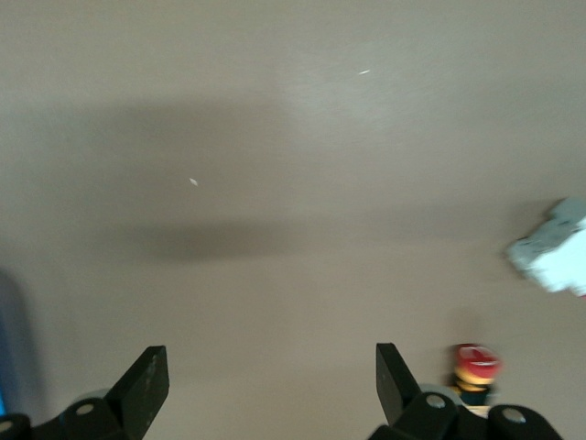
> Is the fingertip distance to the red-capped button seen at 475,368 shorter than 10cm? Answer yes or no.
No
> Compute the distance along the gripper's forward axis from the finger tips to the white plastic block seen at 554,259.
0.141m
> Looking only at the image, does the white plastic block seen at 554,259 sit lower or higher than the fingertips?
Higher
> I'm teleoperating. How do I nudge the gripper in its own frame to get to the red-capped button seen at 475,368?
Right: 0.189m, down: 0.104m, forward: 0.168m
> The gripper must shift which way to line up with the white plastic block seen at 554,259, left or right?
Right
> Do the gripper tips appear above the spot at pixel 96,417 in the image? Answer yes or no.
Yes
